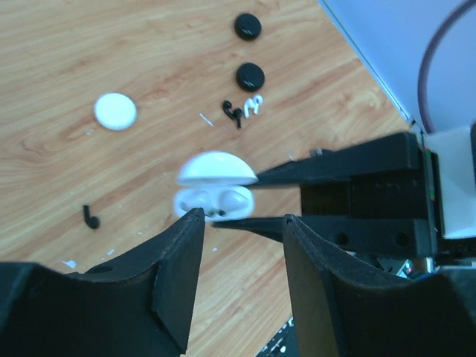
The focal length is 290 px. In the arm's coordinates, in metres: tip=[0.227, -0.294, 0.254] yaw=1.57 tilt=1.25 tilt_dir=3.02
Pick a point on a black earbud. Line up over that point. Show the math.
Black earbud: at (93, 222)
Spot straight below the gripper: (219, 230)
Gap right in the image ≈ -0.097 m
Gap up in the image ≈ 0.032 m
Image right, in the arm's axes = (cos(yaw), sin(yaw)) = (cos(1.57), sin(1.57)) = (0.001, 1.000)
Image up, in the arm's axes = (-sin(yaw), cos(yaw)) = (-1.000, 0.001)
Move = gap right * image right + gap up * image up = -0.097 * (0.001, 1.000) + 0.032 * (-1.000, 0.001) = (-0.032, -0.097) m
New position = tip + move = (0.227, -0.294) + (-0.032, -0.097) = (0.195, -0.391) m
Length of the move = sqrt((-0.032)^2 + (-0.097)^2) = 0.102 m
Lined up to begin with (within 0.02 m)? 0.102 >= 0.02, so no
